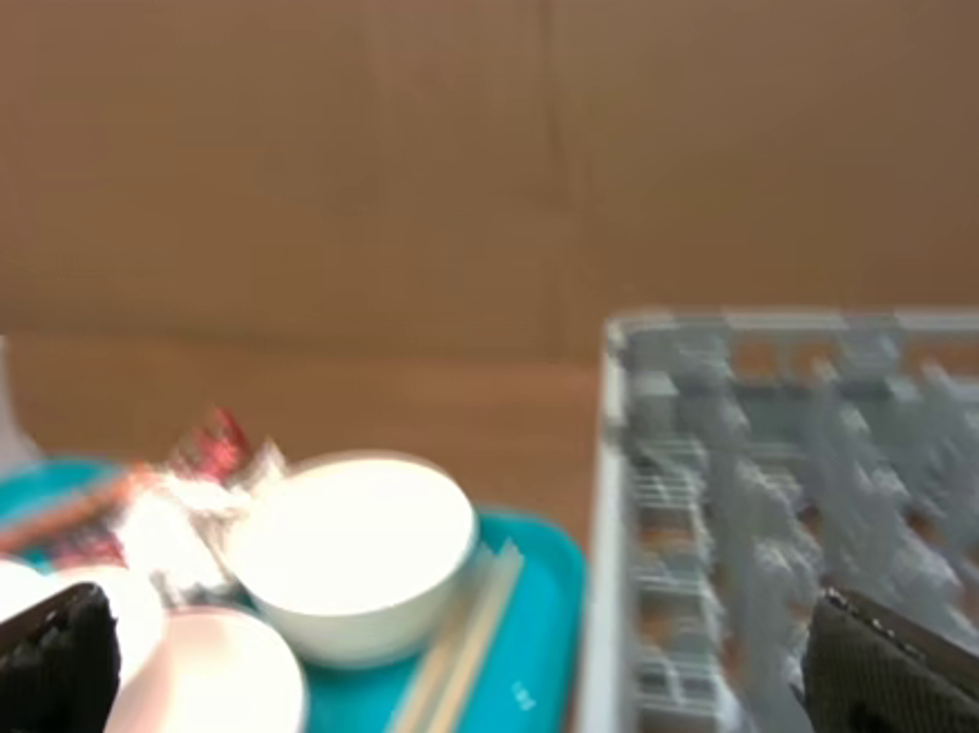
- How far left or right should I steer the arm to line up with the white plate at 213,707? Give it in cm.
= left: 10.2
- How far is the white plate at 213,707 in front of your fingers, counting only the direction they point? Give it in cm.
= 13.8
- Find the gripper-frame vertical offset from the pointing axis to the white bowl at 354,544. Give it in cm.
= down: 16.5
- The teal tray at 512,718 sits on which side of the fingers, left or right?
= right
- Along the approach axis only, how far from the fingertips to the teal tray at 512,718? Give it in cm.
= 14.1
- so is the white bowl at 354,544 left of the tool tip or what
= yes
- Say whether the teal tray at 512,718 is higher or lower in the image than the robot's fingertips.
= lower
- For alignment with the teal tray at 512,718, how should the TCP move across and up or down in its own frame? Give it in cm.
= right: 2.2, down: 19.0
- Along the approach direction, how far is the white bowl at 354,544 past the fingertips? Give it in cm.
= 22.2
